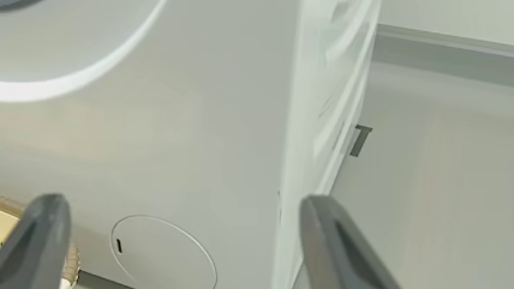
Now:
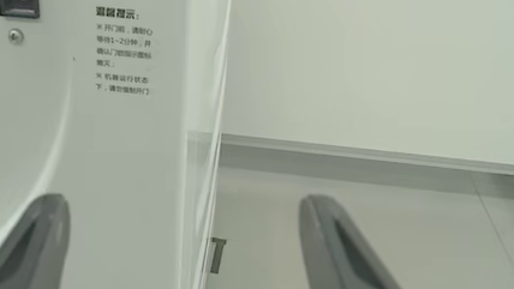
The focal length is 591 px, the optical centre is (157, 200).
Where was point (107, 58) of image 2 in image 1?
out of view
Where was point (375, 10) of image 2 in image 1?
out of view
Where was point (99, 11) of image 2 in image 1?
out of view
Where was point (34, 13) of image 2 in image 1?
out of view
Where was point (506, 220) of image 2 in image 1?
out of view
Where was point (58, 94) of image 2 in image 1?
out of view
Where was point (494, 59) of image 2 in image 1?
out of view
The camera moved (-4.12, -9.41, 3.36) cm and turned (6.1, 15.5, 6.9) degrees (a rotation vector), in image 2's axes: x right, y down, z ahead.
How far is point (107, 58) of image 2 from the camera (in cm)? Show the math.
In image 1: out of view, so can't triangulate
Depth by eye ≈ 31.3 cm
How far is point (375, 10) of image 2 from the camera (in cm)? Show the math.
In image 1: out of view, so can't triangulate
Depth by eye ≈ 89.2 cm
